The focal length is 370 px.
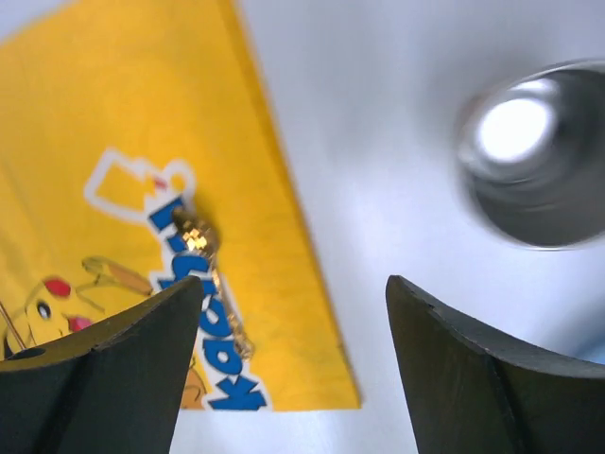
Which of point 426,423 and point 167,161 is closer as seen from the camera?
point 426,423

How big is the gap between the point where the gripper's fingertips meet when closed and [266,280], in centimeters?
16.7

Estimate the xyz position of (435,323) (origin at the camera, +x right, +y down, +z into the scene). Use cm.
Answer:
(3.5, 2.4, 9.6)

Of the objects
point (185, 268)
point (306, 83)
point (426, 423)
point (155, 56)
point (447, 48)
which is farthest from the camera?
point (185, 268)

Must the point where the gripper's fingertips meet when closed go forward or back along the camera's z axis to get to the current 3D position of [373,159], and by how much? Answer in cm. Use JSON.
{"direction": "forward", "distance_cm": 10.0}

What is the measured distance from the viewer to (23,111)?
0.317m

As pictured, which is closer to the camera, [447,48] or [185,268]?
[447,48]

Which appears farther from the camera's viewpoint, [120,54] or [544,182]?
[120,54]

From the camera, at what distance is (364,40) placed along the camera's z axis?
222 millimetres

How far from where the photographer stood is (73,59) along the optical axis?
0.283 m

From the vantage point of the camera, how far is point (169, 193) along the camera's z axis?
0.306m

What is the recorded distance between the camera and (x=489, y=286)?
0.855 ft

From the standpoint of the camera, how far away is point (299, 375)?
0.345 metres

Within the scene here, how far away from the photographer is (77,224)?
1.153ft

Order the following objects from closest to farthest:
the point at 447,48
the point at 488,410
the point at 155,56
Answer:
the point at 488,410 < the point at 447,48 < the point at 155,56

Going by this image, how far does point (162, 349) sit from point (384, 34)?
20.8cm

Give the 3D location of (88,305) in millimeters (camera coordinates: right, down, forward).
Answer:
(-229, 81, 393)

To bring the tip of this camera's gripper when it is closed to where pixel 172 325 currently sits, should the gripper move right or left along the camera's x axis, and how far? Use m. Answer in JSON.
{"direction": "left", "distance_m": 0.036}

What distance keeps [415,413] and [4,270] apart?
1.565 feet

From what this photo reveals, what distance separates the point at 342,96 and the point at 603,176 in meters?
0.148

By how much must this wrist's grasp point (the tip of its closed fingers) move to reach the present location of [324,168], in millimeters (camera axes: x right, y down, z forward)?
(19, -63, 112)

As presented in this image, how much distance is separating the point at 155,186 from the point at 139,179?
0.016 meters

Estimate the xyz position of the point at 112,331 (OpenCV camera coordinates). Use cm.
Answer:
(-4.5, 2.4, 8.7)

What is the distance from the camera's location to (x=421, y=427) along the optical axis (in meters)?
0.108

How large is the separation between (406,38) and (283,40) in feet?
0.252

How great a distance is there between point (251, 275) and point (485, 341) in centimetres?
24.8

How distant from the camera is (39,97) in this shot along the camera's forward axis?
30.7cm
